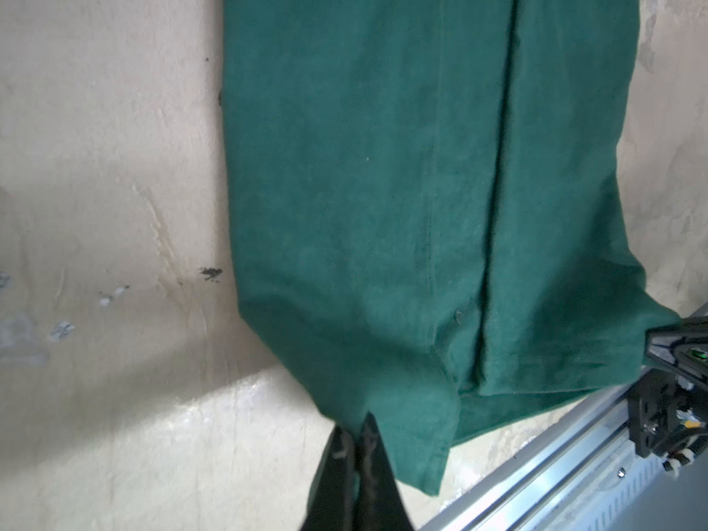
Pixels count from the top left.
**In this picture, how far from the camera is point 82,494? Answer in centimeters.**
Its depth is about 11.5 cm.

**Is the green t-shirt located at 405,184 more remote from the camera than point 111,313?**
yes

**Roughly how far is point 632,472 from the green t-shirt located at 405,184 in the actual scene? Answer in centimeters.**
Straight line: 38.1 cm.

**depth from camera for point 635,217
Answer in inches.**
Roughly 10.0 in.

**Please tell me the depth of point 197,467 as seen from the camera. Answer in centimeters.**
Maybe 13.1 cm.

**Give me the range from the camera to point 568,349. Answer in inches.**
The depth is 7.5 in.

